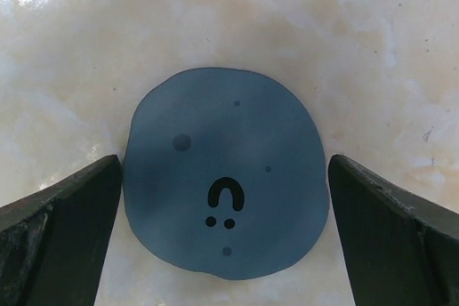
With the gripper opened to 1 inch, will the round grey-blue coaster near <231, 118> fit between the fingers? Yes or no? no
Where along the depth axis is the marble-look tabletop near <437, 2>, counting from the camera (inches)? Tell me briefly. Around 6.4 inches.
The round grey-blue coaster near <231, 118> to the marble-look tabletop near <437, 2>, how far (inches)? Answer in a sentence. It comes to 4.0 inches.
